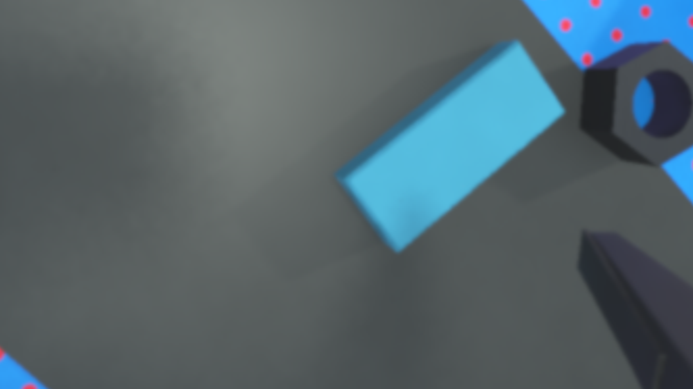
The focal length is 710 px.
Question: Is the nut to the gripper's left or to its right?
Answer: right

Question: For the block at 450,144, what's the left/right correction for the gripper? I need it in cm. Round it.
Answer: right by 5

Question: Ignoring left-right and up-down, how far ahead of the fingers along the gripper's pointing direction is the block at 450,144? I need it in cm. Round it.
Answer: 10

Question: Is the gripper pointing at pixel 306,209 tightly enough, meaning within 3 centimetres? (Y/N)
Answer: N.

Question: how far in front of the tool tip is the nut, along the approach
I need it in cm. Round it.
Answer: 13

